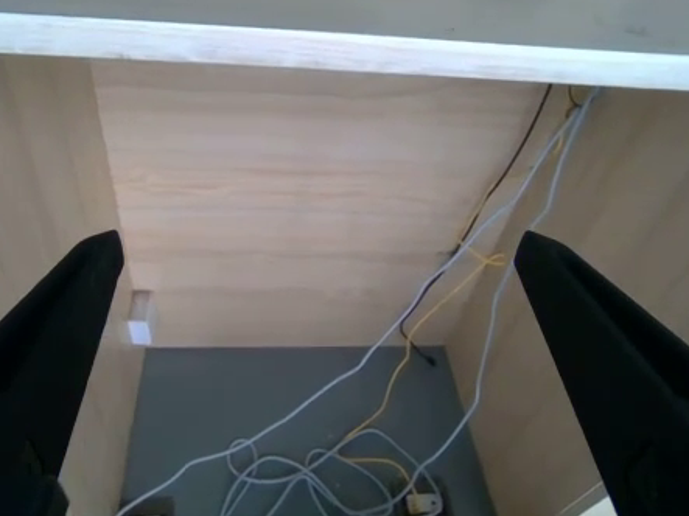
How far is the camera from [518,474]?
0.99 m

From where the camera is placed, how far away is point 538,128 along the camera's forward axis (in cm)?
88.3

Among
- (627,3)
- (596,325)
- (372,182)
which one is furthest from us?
(372,182)

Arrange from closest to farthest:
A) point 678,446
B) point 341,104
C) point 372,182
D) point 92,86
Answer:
point 678,446, point 92,86, point 341,104, point 372,182

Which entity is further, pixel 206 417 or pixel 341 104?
pixel 206 417

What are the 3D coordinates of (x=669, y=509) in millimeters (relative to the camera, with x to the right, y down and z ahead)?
(50, 39, 87)

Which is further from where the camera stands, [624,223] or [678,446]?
[624,223]

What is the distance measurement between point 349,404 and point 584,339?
3.527ft

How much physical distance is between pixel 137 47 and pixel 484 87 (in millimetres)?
728

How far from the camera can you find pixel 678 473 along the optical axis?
0.281 ft

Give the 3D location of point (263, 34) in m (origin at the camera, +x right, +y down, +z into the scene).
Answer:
(-0.030, -0.082, 0.195)

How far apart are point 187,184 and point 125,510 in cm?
62.7

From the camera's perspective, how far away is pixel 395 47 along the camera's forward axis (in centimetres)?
20.5

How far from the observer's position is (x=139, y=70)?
0.72m

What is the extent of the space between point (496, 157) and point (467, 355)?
1.466ft

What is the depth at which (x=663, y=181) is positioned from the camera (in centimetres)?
71.5

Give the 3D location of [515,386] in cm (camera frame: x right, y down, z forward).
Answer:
(31.4, 24.1, 100.4)

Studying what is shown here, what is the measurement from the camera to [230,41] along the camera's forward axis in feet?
0.64

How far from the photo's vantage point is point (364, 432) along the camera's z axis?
1107 mm

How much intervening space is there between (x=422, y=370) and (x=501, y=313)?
261 mm

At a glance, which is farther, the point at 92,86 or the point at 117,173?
the point at 117,173

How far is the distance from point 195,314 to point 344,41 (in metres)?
0.95

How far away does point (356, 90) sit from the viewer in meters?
0.80
